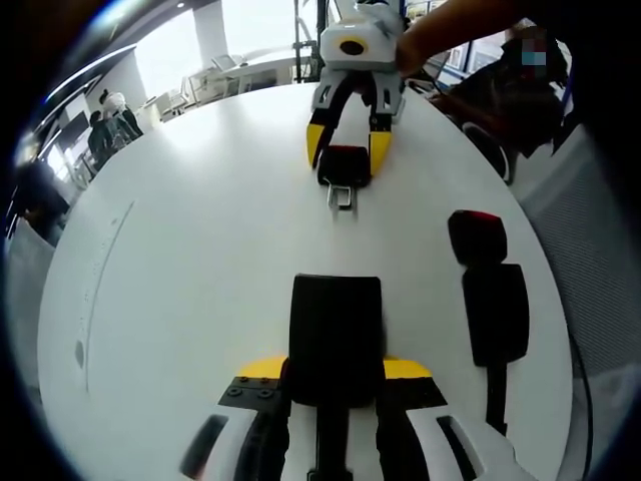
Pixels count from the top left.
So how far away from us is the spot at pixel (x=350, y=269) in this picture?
16.0 centimeters

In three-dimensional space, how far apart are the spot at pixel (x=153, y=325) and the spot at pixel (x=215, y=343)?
7.5 centimeters

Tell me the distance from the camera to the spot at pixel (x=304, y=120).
29.2 centimeters

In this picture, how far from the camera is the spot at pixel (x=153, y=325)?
13.5 centimeters

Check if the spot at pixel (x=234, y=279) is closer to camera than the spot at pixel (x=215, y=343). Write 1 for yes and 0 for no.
0

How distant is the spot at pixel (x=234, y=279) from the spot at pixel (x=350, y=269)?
9.2 centimeters

